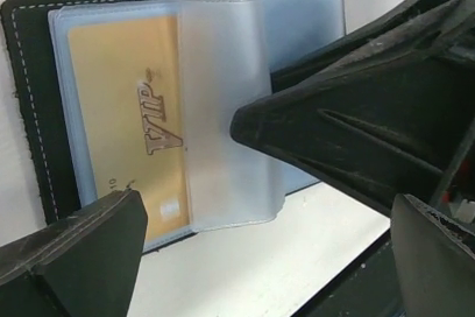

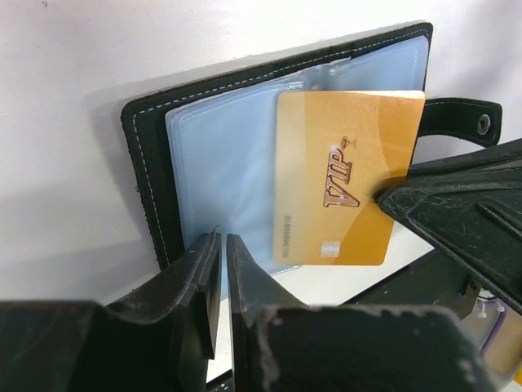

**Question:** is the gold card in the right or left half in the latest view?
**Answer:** right

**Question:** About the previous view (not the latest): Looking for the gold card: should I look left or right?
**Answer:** left

